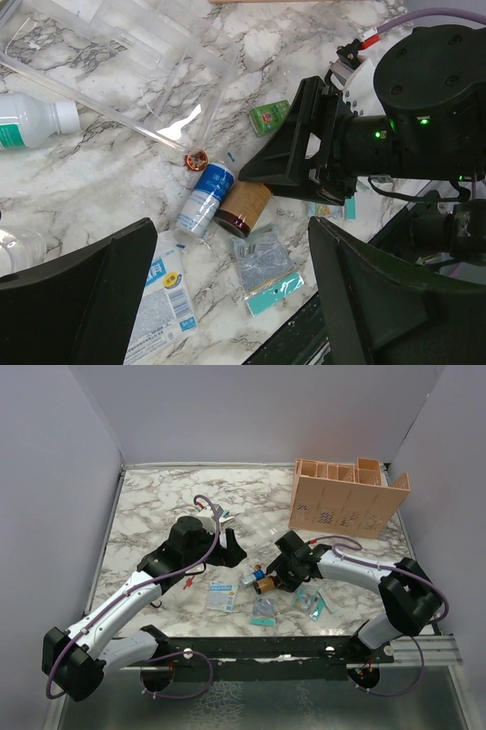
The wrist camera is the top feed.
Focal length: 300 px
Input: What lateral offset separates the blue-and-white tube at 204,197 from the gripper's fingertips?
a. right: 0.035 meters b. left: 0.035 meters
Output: b. left: 0.035 meters
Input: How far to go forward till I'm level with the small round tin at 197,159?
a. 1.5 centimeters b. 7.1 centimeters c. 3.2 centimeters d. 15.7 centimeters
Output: d. 15.7 centimeters
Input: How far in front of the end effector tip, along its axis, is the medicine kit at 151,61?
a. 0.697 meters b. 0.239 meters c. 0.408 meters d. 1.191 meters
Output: b. 0.239 meters
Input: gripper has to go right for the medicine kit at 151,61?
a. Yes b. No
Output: b. No
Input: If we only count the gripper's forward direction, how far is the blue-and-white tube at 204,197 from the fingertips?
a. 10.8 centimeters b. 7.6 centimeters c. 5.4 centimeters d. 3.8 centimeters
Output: a. 10.8 centimeters
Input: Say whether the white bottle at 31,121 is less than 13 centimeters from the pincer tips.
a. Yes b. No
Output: b. No
